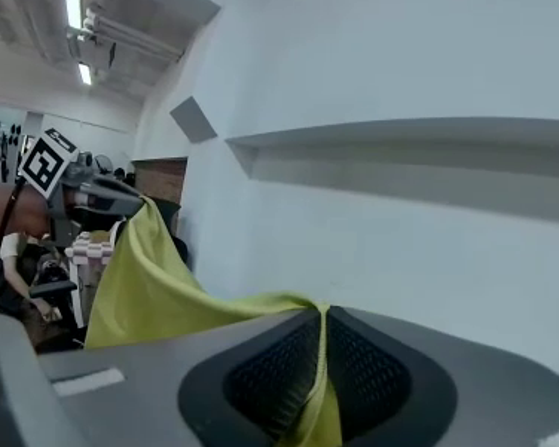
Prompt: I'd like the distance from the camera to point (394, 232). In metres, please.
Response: 0.519 m

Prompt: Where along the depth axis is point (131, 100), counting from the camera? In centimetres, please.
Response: 497.3 cm

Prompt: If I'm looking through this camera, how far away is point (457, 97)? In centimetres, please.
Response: 27.4 cm

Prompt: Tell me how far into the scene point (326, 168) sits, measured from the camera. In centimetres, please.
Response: 70.1 cm

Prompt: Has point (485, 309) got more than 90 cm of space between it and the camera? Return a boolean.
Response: false

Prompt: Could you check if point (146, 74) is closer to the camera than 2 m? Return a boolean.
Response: false

